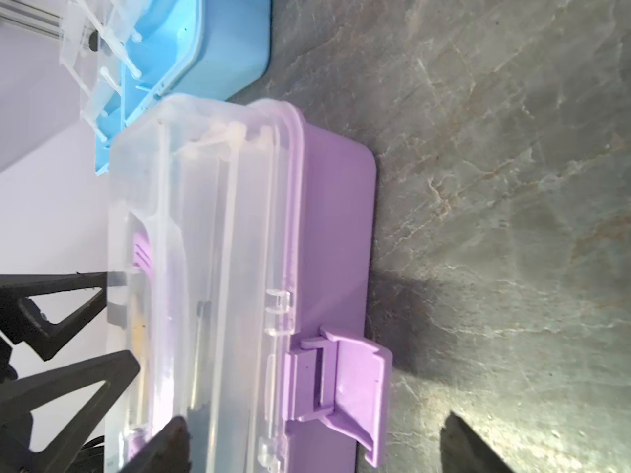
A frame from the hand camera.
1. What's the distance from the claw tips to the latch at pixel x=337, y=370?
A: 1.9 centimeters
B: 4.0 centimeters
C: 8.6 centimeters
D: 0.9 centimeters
C
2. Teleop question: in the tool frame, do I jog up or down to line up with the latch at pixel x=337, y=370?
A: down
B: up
A
